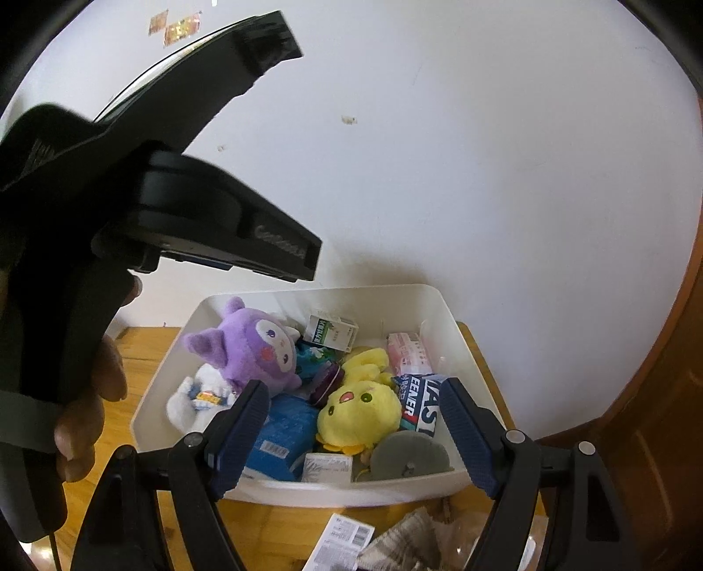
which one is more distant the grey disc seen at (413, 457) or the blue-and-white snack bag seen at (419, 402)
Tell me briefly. The farther one is the blue-and-white snack bag.
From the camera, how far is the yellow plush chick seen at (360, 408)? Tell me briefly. Its depth is about 0.213 metres.
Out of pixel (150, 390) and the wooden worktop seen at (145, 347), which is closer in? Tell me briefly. Pretty sure it's pixel (150, 390).
